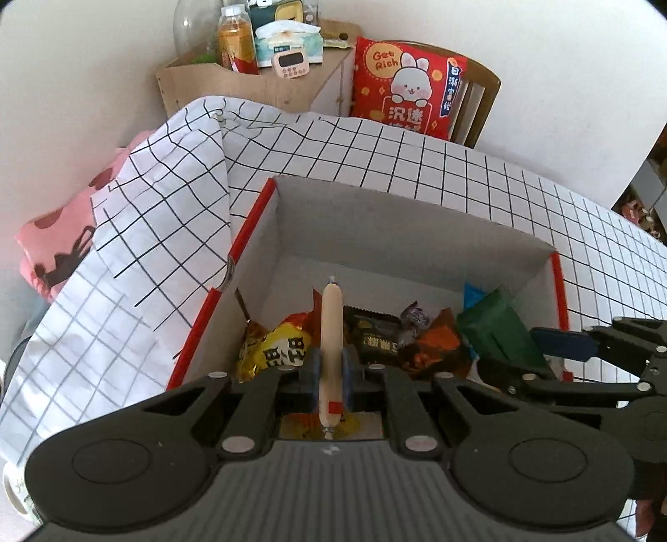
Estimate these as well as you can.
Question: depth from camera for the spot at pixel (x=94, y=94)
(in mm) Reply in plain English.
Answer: Estimated at 359 mm.

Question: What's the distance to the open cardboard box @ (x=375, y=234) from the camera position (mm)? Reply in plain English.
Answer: I'd say 298 mm.

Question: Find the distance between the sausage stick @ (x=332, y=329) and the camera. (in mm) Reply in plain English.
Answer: Depth: 154 mm.

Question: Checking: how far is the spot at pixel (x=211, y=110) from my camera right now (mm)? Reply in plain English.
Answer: Depth: 443 mm.

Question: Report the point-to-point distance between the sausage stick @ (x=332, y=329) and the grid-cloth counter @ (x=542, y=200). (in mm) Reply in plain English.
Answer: About 484 mm.

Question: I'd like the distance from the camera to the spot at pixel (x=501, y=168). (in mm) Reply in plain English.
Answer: Close to 466 mm.

